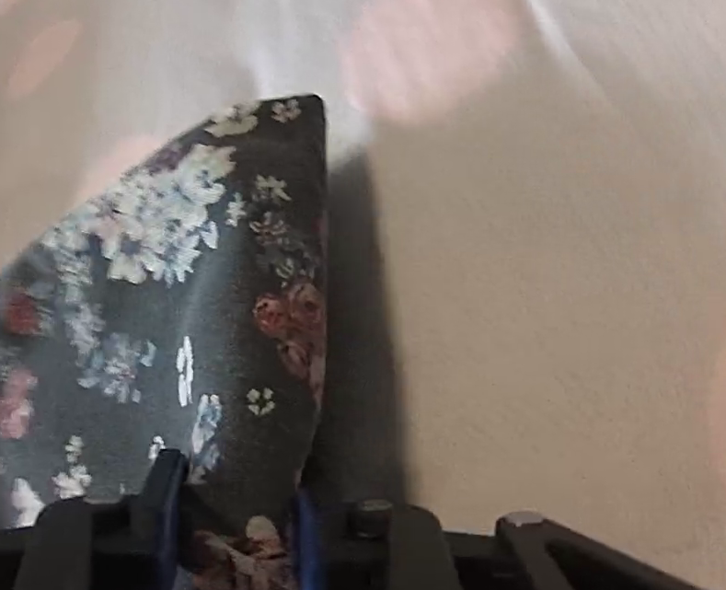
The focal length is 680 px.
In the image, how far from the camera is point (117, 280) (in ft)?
0.563

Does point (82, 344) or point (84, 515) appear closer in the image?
point (84, 515)

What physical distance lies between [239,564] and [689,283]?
0.123 m

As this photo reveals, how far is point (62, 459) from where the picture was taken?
17.3cm

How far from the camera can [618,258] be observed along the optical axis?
0.171m

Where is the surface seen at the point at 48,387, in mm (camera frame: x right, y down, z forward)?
(-89, 26, 181)

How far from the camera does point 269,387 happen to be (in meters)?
0.134

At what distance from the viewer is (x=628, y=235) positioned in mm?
172

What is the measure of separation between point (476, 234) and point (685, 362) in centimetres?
7.0

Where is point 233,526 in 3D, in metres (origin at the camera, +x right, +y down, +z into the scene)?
(-0.023, 0.043, 0.121)

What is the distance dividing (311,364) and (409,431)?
0.172 feet

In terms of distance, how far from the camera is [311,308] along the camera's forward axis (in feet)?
0.478

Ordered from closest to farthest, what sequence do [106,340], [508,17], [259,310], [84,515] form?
[84,515] < [259,310] < [106,340] < [508,17]

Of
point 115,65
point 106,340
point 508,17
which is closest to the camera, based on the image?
point 106,340

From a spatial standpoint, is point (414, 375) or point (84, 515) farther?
point (414, 375)

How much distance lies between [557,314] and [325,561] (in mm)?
104

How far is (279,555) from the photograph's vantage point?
0.392ft

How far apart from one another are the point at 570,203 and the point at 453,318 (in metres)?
0.045

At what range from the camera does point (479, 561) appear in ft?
0.285

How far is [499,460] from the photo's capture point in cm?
16.7

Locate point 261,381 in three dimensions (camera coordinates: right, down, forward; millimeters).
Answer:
(-20, 17, 134)

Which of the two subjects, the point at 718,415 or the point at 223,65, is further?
the point at 223,65

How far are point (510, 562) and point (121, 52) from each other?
1.102ft
